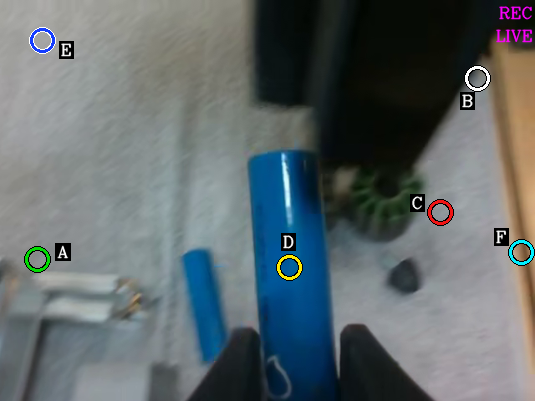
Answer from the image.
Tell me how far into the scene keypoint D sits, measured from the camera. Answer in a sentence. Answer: Looking through the camera, keypoint D is about 0.098 metres away.
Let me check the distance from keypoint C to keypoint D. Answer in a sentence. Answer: Measured in 3D, the distance from keypoint C to keypoint D is 0.237 metres.
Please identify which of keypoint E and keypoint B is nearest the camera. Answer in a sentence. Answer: Of the two, keypoint E and keypoint B, the one nearest the camera is keypoint B.
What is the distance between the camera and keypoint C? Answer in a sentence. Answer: The distance from the camera to keypoint C is 0.313 metres.
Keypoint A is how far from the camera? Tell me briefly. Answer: Keypoint A sits 0.329 metres from the camera.
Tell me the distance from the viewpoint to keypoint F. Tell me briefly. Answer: The scene depth at keypoint F is 0.301 metres.
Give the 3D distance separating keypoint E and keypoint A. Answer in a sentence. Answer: Between keypoint E and keypoint A, the distance is 0.181 metres.
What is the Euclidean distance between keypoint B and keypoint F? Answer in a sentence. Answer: The actual distance between keypoint B and keypoint F is close to 0.122 metres.
